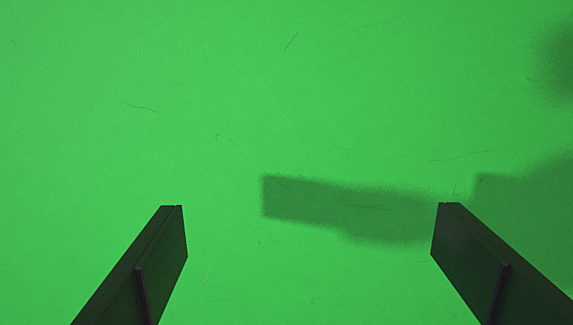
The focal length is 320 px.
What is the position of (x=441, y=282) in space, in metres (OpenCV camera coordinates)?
(0.084, 0.065, 0.175)

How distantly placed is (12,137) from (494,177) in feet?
0.748

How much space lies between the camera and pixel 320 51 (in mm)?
136

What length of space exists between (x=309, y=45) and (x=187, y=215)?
0.100 metres

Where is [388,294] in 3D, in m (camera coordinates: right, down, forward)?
(0.056, 0.072, 0.178)

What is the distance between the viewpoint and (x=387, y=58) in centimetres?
13.7

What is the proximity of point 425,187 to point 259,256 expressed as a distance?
0.091 metres

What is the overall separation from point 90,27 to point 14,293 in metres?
0.152

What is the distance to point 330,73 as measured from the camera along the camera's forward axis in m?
0.138

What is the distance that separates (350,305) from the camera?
18.0 centimetres

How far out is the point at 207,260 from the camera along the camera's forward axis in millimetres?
169

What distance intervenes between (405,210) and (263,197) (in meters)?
0.071

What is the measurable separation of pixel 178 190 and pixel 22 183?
75 mm

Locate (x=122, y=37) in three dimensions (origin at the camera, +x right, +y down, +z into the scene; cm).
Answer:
(-6.9, -5.2, 13.3)

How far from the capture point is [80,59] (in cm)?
13.6

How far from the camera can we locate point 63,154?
150 millimetres

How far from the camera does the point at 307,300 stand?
0.586 feet

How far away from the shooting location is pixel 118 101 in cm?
14.2
